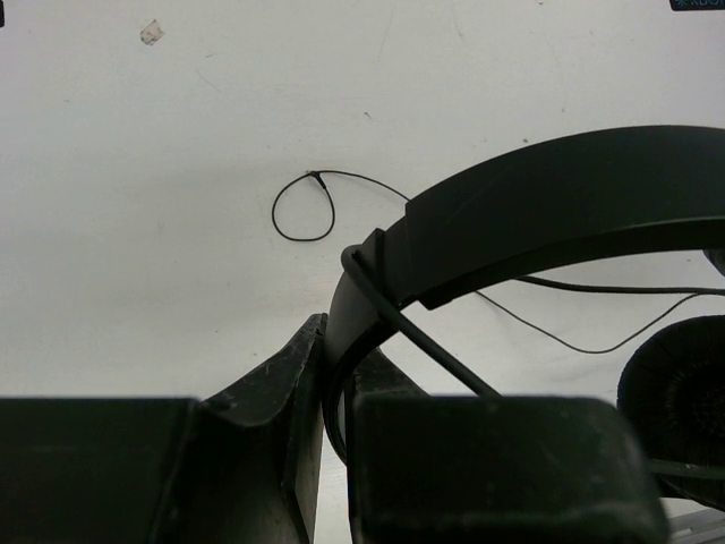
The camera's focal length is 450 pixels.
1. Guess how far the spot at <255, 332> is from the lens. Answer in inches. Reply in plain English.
Measured from the camera, the spot at <255, 332> is 19.0 inches away.
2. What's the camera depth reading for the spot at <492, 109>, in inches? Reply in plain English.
Looking through the camera, the spot at <492, 109> is about 22.3 inches away.
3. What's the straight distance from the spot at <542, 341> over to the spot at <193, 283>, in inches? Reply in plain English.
The spot at <542, 341> and the spot at <193, 283> are 16.1 inches apart.
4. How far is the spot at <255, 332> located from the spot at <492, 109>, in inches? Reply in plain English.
Measured point to point, the spot at <255, 332> and the spot at <492, 109> are 15.9 inches apart.
